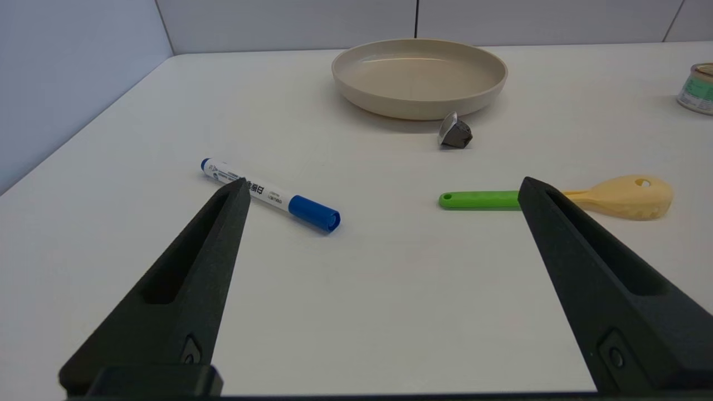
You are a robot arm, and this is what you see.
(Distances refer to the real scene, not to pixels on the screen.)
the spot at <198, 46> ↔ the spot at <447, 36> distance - 42 cm
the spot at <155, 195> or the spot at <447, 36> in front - the spot at <155, 195>
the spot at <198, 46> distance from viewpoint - 60 cm
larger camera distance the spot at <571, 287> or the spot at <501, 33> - the spot at <501, 33>
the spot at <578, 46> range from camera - 58 cm
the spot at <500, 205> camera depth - 28 cm
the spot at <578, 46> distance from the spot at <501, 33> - 13 cm
